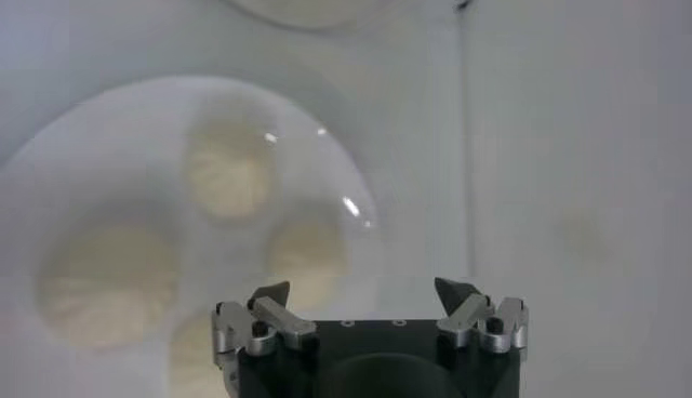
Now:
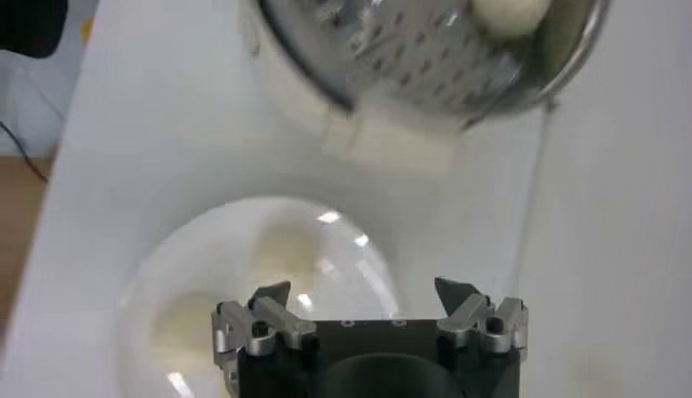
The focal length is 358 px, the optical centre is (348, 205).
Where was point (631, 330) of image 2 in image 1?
[600, 177]
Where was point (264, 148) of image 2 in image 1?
[175, 23]
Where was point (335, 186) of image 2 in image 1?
[276, 76]
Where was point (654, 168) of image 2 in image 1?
[581, 26]
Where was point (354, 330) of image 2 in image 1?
on the gripper
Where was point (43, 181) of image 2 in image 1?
out of view
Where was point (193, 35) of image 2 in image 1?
out of view
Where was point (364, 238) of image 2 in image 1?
[325, 131]
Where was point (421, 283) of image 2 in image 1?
[390, 188]
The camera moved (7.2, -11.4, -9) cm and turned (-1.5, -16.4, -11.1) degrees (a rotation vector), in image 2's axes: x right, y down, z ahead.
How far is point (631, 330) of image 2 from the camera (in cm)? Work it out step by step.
Same point in image 1: (600, 177)
Lens distortion: small
Corrected for the turn = (600, 177) rotated by (1.5, 16.4, 11.1) degrees = (801, 234)
Shift in x = 801 - 631 = 170 px
Pixels from centre = 801 - 348 = 453 px
Depth = (focal length * move right - pixels from centre * move ahead) / shift = (358 * 7.2 - 453 * (-9)) / 170 = (2577.6 - (-4077)) / 170 = 6654.6 / 170 = 39.1 cm
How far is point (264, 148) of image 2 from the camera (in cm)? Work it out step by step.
Same point in image 1: (175, 23)
Lens distortion: small
Corrected for the turn = (175, 23) rotated by (1.5, 16.4, 11.1) degrees = (322, 7)
Shift in y = 7 - 148 = -141 px
Pixels from centre = 7 - 205 = -198 px
Depth = (focal length * move down - pixels from centre * move ahead) / shift = (358 * (-11.4) - (-198) * (-9)) / (-141) = (-4081.2 - 1782) / (-141) = -5863.2 / (-141) = 41.6 cm
